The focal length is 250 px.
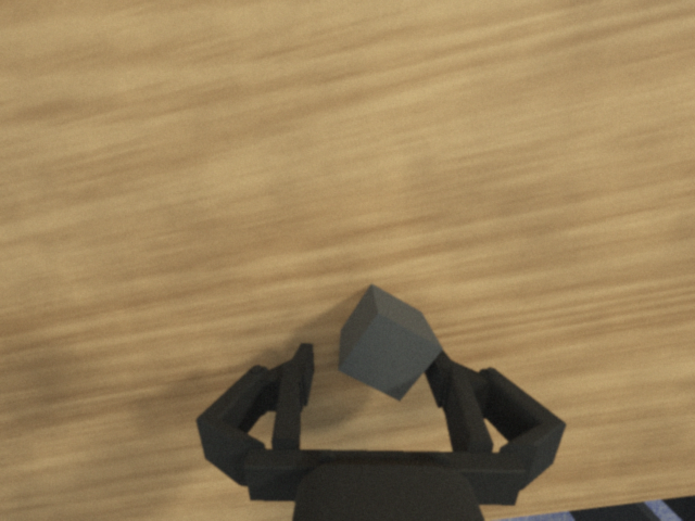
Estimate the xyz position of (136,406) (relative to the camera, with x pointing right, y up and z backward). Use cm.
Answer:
(-14.4, -10.0, -16.9)

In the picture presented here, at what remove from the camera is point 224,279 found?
142mm

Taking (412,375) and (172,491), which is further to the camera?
(172,491)

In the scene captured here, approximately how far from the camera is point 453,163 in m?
0.124

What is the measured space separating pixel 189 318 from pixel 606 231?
0.241 m

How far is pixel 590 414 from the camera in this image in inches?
6.57

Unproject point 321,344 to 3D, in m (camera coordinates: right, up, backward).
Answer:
(-0.016, -0.052, -0.154)

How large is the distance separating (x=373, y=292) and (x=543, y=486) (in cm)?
21.3

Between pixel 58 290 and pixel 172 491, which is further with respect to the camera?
pixel 172 491

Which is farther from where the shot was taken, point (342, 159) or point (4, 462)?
point (4, 462)

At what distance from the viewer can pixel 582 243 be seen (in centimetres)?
13.5

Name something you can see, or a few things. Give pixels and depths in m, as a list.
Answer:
- block (387, 343): 0.112 m

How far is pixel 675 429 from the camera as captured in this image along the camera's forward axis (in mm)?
170

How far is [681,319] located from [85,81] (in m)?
0.344

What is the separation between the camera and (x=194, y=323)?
0.494ft

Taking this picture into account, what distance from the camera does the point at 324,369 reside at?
0.159 m

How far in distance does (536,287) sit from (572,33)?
120mm

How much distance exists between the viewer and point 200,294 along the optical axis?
0.145 meters
